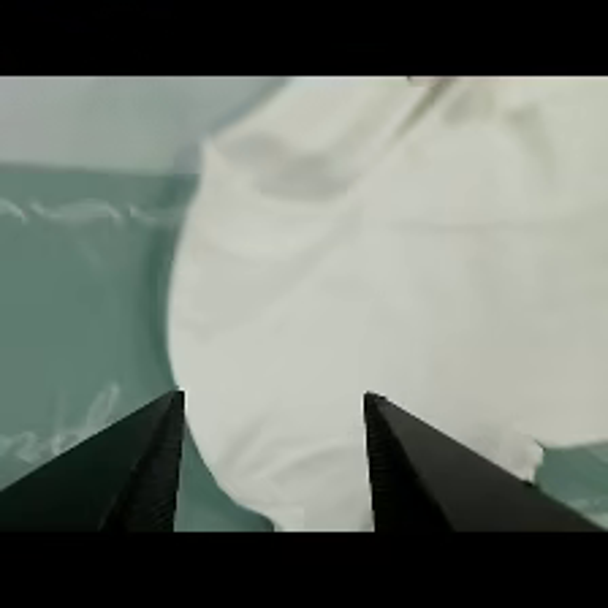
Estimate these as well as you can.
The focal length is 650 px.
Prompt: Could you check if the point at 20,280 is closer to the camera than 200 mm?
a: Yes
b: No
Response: b: No

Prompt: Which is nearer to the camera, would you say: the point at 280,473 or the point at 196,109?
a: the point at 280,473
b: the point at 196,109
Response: b: the point at 196,109

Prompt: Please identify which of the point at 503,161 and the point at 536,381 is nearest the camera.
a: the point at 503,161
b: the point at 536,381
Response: a: the point at 503,161

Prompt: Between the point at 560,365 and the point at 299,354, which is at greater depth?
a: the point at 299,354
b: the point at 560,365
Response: b: the point at 560,365

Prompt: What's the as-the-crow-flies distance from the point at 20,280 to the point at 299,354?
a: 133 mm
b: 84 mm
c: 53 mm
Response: a: 133 mm

